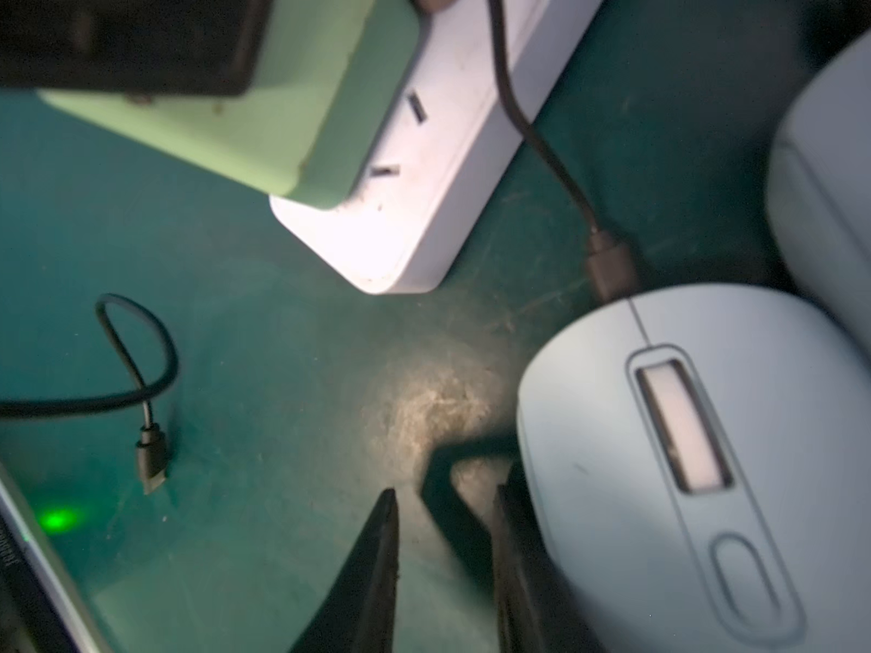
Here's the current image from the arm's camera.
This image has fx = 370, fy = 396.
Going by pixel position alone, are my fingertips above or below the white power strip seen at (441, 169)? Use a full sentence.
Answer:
In the image, the fingertips are below the white power strip seen at (441, 169).
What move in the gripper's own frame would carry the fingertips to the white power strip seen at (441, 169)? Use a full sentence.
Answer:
From the current fingertip position, the white power strip seen at (441, 169) is reached by moving 0.0 inches right, 3.1 inches up and 0.7 inches forward.
